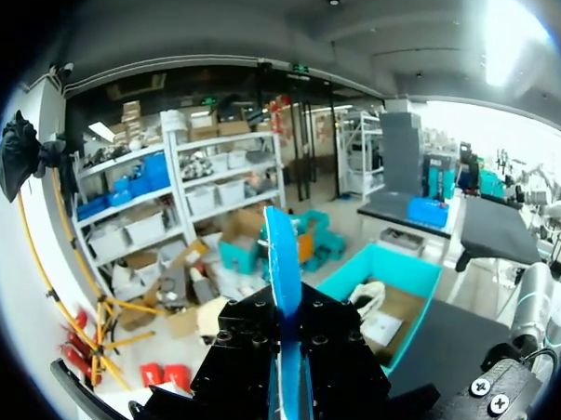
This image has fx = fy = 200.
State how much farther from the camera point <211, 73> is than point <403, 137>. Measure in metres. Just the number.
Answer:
1.23
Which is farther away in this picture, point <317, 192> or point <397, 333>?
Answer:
point <317, 192>
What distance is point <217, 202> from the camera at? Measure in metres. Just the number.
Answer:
1.99
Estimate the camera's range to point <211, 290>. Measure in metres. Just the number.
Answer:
1.53
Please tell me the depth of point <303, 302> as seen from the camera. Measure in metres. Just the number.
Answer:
0.09
